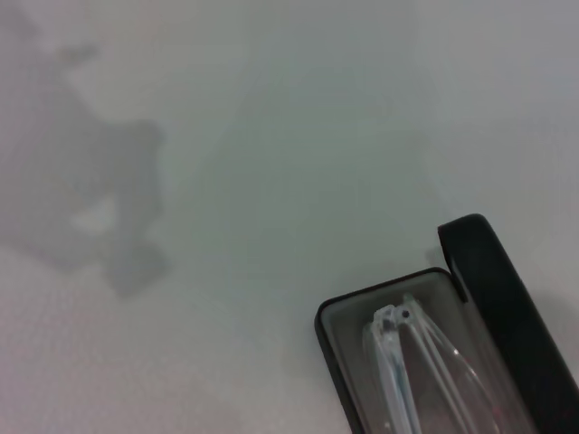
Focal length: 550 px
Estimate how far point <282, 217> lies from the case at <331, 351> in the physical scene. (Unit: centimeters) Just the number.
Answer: 7.2
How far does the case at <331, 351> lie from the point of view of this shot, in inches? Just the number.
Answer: 8.9
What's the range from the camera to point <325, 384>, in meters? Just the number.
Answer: 0.234
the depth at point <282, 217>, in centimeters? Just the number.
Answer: 26.8
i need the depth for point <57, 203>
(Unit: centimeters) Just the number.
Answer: 25.7
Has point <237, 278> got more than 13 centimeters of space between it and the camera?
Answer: Yes.
